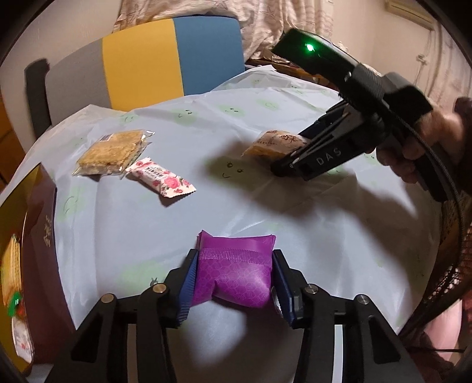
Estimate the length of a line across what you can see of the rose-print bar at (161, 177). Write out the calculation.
Physical size ≈ 2.4 cm
Edges: (154, 190), (167, 169)
Size in pixels = √((167 - 154)² + (190 - 169)²) = 25 px
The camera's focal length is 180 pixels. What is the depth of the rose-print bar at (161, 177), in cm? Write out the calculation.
Distance from the camera = focal length · physical size / size in pixels = 180 · 2.4 / 25 = 17.3 cm
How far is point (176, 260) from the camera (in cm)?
12.9
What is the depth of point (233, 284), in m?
0.093
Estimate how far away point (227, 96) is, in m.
0.378
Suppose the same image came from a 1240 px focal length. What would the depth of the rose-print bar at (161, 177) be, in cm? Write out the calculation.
Distance from the camera = focal length · physical size / size in pixels = 1240 · 2.4 / 25 = 119.0 cm
